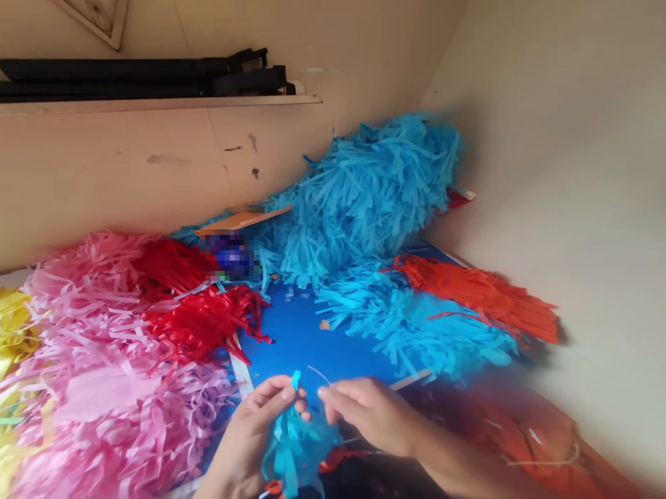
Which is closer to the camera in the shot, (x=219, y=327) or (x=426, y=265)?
(x=219, y=327)

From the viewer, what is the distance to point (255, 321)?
0.427m

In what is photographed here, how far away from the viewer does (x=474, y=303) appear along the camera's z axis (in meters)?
0.507

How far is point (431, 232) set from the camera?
26.11 inches

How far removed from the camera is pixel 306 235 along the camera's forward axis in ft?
1.593

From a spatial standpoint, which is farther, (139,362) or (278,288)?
(278,288)

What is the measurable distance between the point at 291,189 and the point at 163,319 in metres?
0.441

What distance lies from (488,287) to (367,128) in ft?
1.791

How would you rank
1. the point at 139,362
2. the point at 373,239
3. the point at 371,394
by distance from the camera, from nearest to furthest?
the point at 371,394, the point at 139,362, the point at 373,239

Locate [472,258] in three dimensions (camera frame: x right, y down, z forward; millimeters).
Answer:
(353, 32, 631)

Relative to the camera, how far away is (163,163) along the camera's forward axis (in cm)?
39.0

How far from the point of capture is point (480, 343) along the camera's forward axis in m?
0.458

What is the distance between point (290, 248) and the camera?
497 mm

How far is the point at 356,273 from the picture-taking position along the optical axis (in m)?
0.524

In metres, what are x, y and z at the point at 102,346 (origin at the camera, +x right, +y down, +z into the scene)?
(-0.382, 0.215, 0.307)

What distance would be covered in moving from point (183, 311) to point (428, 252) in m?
0.625

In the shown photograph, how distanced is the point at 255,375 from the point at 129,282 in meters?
0.366

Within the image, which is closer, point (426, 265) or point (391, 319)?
point (391, 319)

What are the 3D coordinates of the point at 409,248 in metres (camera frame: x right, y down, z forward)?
(0.206, -0.005, 0.652)

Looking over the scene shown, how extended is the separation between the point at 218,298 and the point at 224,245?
0.509 ft

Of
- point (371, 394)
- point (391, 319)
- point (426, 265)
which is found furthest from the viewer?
point (426, 265)

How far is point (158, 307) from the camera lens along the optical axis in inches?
16.17

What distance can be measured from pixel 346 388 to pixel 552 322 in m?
0.493
